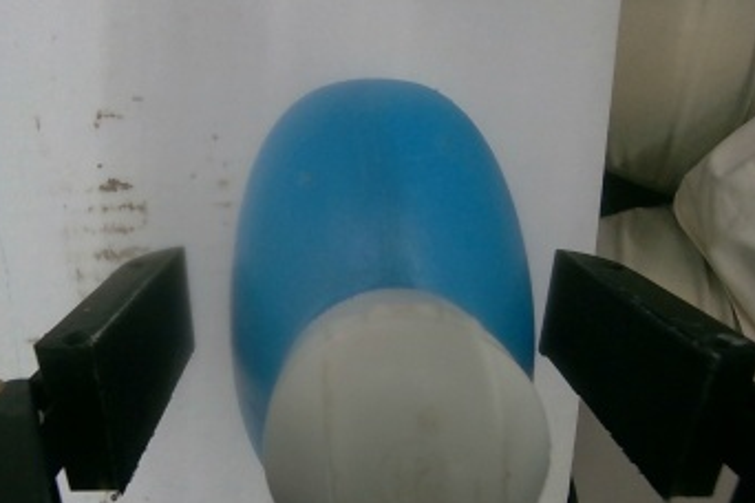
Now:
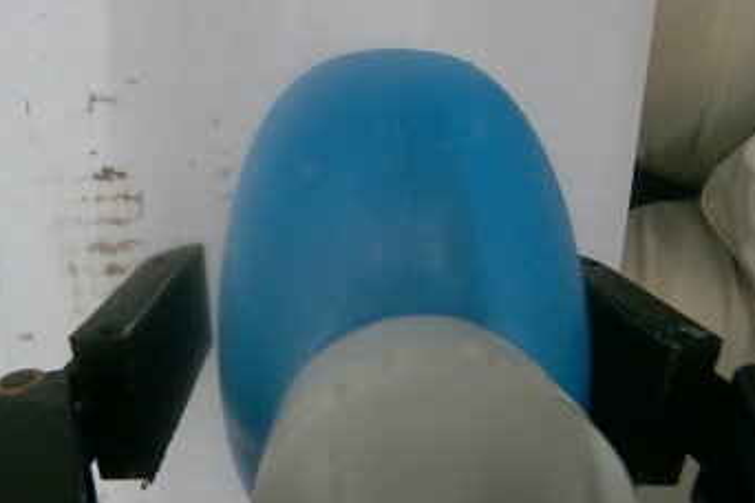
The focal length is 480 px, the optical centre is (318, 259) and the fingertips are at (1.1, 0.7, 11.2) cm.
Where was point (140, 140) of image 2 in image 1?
[144, 153]
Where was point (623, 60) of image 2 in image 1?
[589, 77]
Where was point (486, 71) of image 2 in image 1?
[450, 97]
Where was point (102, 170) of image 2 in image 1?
[108, 182]
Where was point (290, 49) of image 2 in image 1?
[283, 71]
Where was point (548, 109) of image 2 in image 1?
[521, 123]
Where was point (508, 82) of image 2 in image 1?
[473, 104]
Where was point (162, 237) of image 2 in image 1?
[165, 244]
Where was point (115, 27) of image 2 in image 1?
[121, 49]
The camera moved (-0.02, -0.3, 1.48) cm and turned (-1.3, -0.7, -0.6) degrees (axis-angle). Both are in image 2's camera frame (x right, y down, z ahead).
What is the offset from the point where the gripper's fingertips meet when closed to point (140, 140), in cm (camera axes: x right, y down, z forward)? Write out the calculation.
Match in image 1: (144, 153)
Lens distortion: small
Without the rotation = (144, 153) rotated by (1.3, 0.7, 0.6) degrees = (151, 140)
Shift in x = 151 - 140 = 11 px
Pixels from centre = 151 - 318 = -167 px
Depth = (focal length × move right - pixels from centre × move ahead) / shift = (480 × (-0.02) - (-167) × 1.48) / 11 = (-9.6 - (-247.16)) / 11 = 237.56 / 11 = 21.6 cm
Right of the camera = (x - centre x) × depth / focal length = (140 - 318) × 21.6 / 480 = -8.0 cm
Down from the camera = (y - centre y) × depth / focal length = (140 - 259) × 21.6 / 480 = -5.4 cm
Offset = (right, down, depth) - fingertips = (-8.0, -5.4, 21.6) - (1.1, 0.7, 11.2) = (-9.1, -6.1, 10.4) cm
Between the fingers? no
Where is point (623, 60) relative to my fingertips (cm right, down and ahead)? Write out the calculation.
Match in image 1: (589, 77)
Lens distortion: small
Without the rotation = (589, 77) rotated by (1.3, 0.7, 0.6) degrees = (601, 66)
Shift in x = 601 - 623 = -22 px
Pixels from centre = 601 - 318 = 283 px
Depth = (focal length × move right - pixels from centre × move ahead) / shift = (480 × (-0.02) - 283 × 1.48) / (-22) = (-9.6 - 418.84) / (-22) = -428.44 / (-22) = 19.5 cm
Right of the camera ≈ 12.6 cm
Down from the camera ≈ -8.2 cm
Offset = (right, down, depth) - fingertips = (12.6, -8.2, 19.5) - (1.1, 0.7, 11.2) = (11.5, -8.9, 8.3) cm
Between the fingers? no
